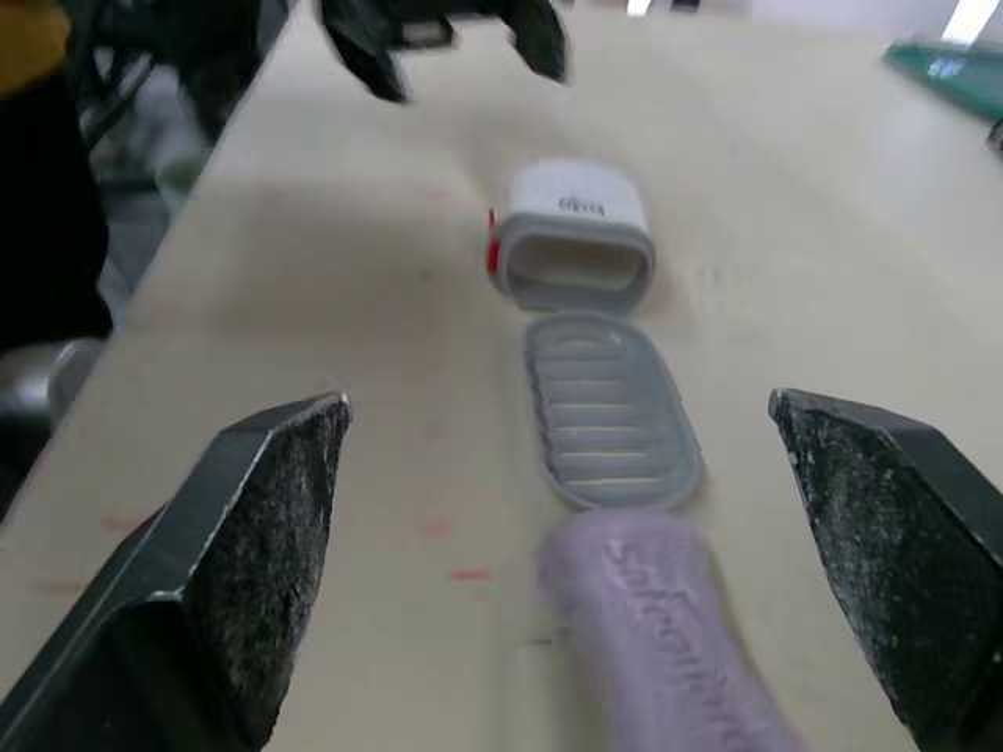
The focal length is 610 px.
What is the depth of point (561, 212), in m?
0.254
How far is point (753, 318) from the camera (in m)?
0.299
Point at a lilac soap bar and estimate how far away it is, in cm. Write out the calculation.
Location: (624, 572)
Opposite edges: (597, 679), (721, 618)
Size in the image = sqrt((721 - 597)**2 + (679 - 618)**2) = 138 px
True size ~ 3.8 cm
Distance = focal length * true size / size in the image = 610 * 3.8 / 138 = 16.8 cm
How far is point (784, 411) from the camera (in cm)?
10.2
